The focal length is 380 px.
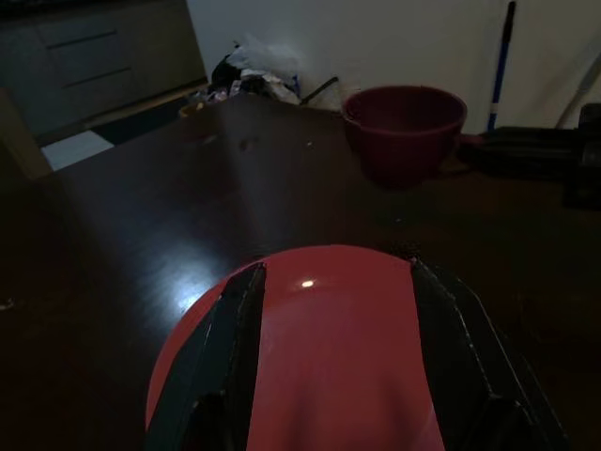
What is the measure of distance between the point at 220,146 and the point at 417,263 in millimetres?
523

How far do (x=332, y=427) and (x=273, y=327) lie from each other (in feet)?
0.27

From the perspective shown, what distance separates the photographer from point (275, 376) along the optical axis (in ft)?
0.79

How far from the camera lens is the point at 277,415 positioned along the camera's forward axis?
0.722 ft

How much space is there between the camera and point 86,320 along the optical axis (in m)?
0.32

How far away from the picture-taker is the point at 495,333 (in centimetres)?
7.5

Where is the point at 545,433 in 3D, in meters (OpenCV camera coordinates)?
(0.040, 0.034, 0.062)

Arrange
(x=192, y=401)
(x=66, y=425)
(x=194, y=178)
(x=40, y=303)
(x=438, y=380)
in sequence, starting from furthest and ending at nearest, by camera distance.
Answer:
(x=194, y=178) > (x=40, y=303) > (x=66, y=425) > (x=438, y=380) > (x=192, y=401)

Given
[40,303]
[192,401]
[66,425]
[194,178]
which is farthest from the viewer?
[194,178]

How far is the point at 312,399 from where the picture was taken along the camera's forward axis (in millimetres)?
226

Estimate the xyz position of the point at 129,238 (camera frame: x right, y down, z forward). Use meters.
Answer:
(-0.187, 0.015, 0.410)

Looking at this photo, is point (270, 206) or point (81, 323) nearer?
point (81, 323)

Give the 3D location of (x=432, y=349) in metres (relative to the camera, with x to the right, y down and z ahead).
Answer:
(0.030, 0.029, 0.089)

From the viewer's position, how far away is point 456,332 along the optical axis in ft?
0.26

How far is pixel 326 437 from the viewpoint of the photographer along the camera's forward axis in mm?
208

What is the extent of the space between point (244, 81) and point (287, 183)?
3.807 ft

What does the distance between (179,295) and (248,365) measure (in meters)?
0.26

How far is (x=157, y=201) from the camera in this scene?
1.537ft

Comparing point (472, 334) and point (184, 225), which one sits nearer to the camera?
point (472, 334)

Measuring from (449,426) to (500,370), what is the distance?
1.8cm

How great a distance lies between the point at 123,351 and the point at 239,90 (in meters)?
1.38

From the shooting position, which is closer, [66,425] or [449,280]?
[449,280]

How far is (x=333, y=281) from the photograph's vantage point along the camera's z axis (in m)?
0.30
